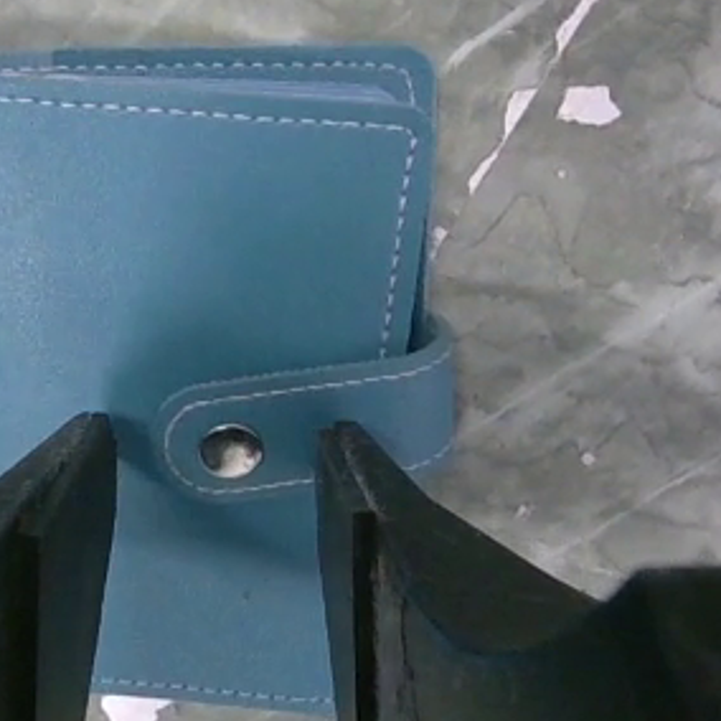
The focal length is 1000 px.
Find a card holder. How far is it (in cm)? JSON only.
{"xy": [178, 234], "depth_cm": 14.6}
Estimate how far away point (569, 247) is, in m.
0.16
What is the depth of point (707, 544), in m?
0.18
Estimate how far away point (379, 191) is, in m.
0.14
